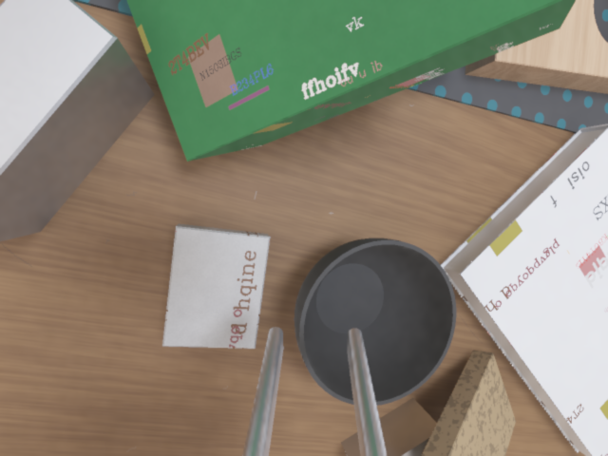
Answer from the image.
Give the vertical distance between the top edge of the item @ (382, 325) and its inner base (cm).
4

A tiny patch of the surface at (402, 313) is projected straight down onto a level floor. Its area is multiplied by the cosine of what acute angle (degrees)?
51

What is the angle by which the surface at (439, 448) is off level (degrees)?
90

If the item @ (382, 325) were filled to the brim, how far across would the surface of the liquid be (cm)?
8

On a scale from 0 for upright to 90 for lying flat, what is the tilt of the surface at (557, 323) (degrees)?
90

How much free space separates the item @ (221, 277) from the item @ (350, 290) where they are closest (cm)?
2

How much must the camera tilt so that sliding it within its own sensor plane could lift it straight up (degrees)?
74

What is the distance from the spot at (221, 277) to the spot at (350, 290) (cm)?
7

